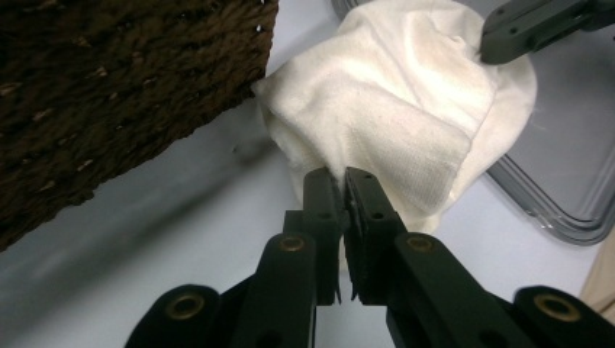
Comparing how far point 138,263 and point 422,34 are from the camera, the nearer is point 138,263.
A straight line from point 93,116 to point 338,247 would be 75 mm long.
The camera sees point 408,295 at a depth of 63 mm.
